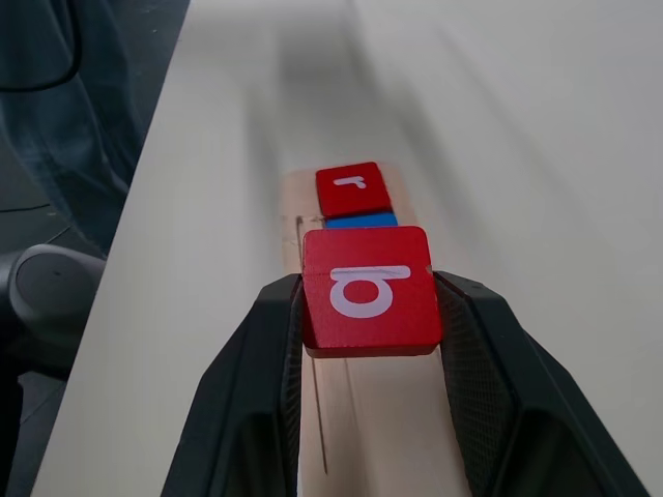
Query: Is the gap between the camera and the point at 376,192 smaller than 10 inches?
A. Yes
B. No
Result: A
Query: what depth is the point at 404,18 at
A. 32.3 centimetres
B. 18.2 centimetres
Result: A
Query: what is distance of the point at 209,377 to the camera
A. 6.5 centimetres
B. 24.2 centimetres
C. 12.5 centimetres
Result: A
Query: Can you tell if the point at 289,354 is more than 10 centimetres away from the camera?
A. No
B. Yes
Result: A
